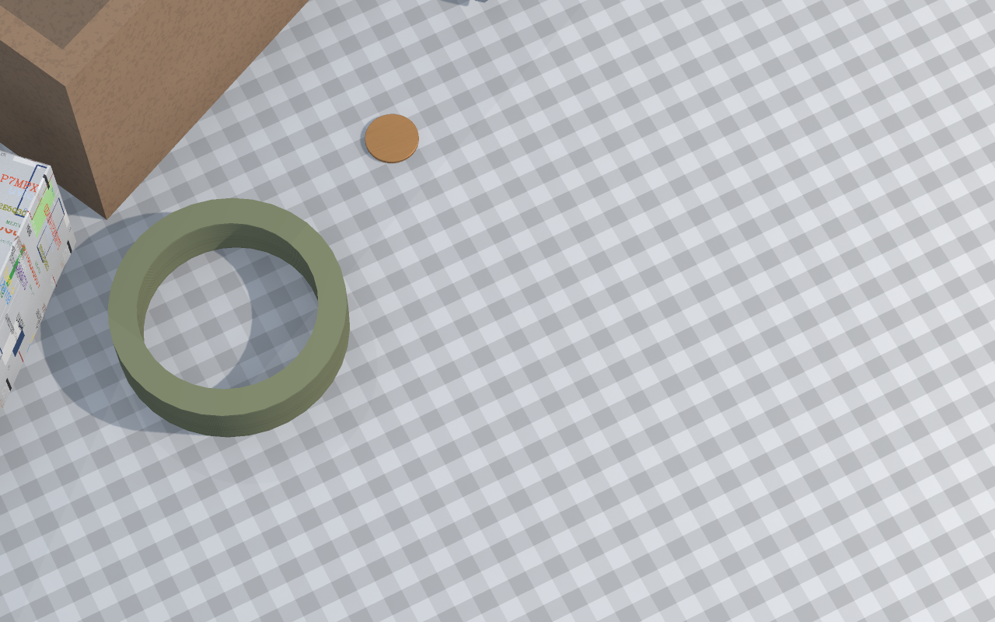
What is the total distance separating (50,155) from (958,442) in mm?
402

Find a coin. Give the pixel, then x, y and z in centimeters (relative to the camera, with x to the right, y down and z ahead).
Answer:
[392, 138], at (-4.6, -7.5, 121.0)

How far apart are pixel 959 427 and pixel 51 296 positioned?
38.9cm

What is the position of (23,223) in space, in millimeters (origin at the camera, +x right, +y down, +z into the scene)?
(-191, -35, 1116)

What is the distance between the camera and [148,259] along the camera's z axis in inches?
45.79

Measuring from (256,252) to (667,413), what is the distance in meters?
0.190

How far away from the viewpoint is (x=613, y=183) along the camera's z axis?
120.3 centimetres

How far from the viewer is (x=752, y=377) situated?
1.165 meters

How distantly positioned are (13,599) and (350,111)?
261 millimetres

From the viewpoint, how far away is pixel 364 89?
1.223 m

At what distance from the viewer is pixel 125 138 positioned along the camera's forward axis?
116.4 cm

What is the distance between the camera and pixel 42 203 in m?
1.131

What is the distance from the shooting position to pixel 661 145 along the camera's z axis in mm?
1210

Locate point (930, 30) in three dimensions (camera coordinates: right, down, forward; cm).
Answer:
(19.3, -12.5, 123.3)

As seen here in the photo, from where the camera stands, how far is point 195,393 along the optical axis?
3.733 ft
